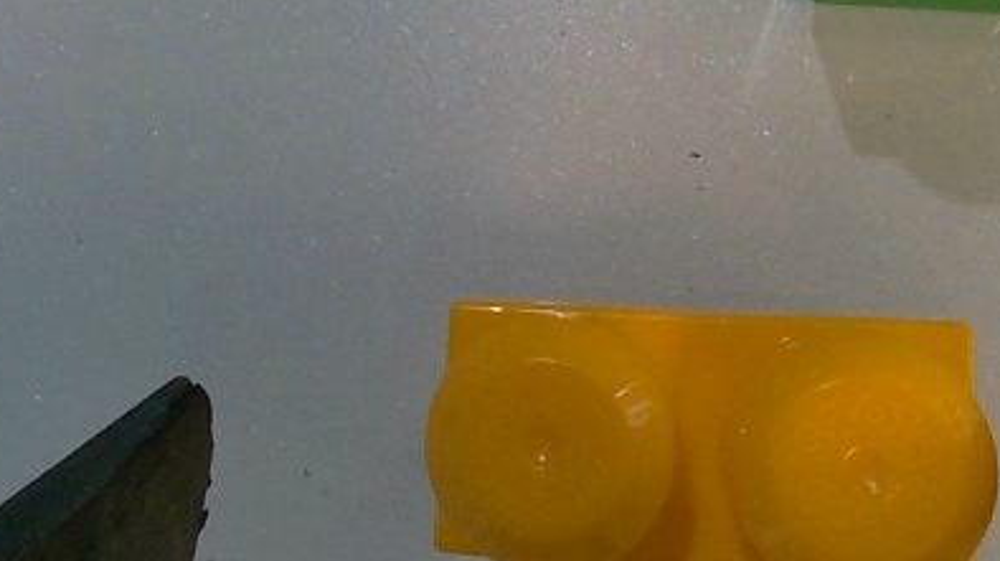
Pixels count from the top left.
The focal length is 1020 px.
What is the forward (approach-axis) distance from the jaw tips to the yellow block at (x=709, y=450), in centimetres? approximately 0.7 cm
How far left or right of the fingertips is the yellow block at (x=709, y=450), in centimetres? right: 1.1 cm
